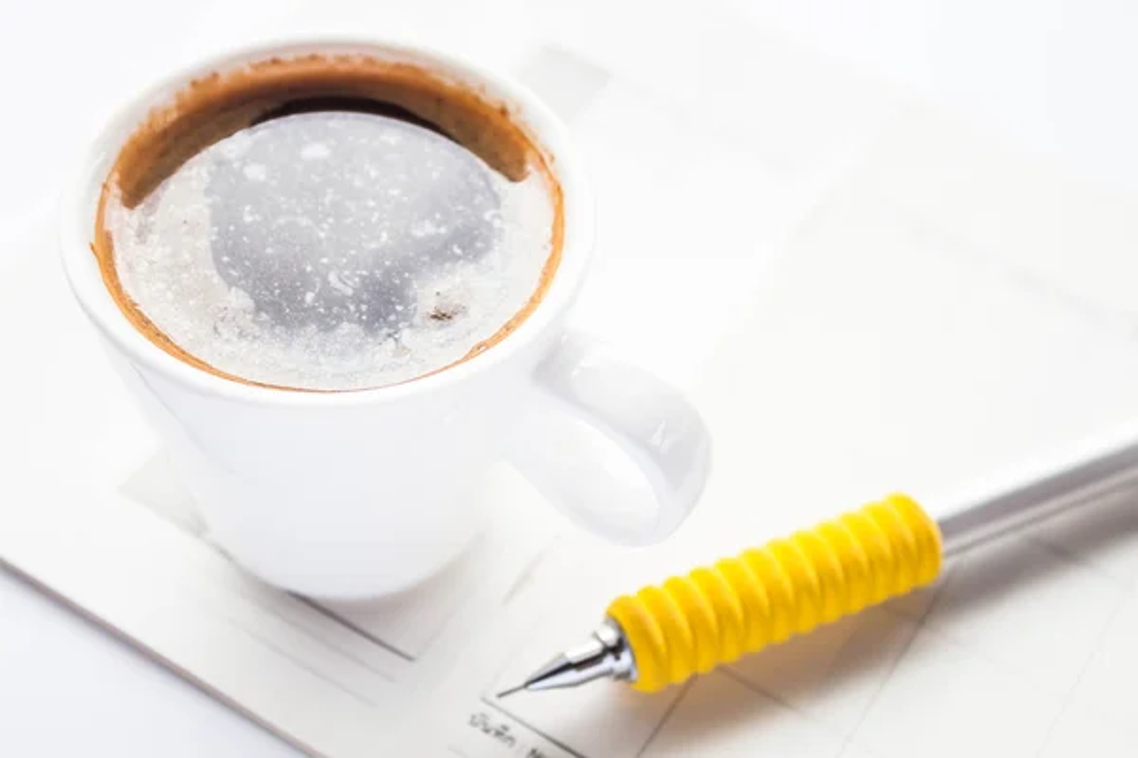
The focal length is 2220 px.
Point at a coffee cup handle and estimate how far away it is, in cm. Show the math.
Pixel: (607, 431)
Edges: (543, 360), (679, 523)
Size in the image = √((679 - 543)² + (523 - 360)²) = 212 px
True size ≈ 2.5 cm
Depth = focal length · true size / size in the image = 2220 · 2.5 / 212 = 26.2 cm
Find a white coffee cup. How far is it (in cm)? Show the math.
Pixel: (404, 436)
Edges: (86, 311), (706, 470)
Size in the image = √((706 - 86)² + (470 - 311)²) = 640 px
True size ≈ 7.5 cm
Depth = focal length · true size / size in the image = 2220 · 7.5 / 640 = 26.0 cm
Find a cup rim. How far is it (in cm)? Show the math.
Pixel: (298, 46)
Edges: (63, 239), (590, 205)
Size in the image = √((590 - 63)² + (239 - 205)²) = 528 px
True size ≈ 6.3 cm
Depth = focal length · true size / size in the image = 2220 · 6.3 / 528 = 26.5 cm
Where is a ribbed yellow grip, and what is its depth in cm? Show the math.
Pixel: (776, 590)
Edges: (632, 647), (936, 529)
Size in the image = √((936 - 632)² + (647 - 529)²) = 326 px
True size ≈ 4.1 cm
Depth = focal length · true size / size in the image = 2220 · 4.1 / 326 = 27.9 cm
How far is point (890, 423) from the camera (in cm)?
31.1
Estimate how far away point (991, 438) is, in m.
0.31
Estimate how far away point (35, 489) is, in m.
0.29
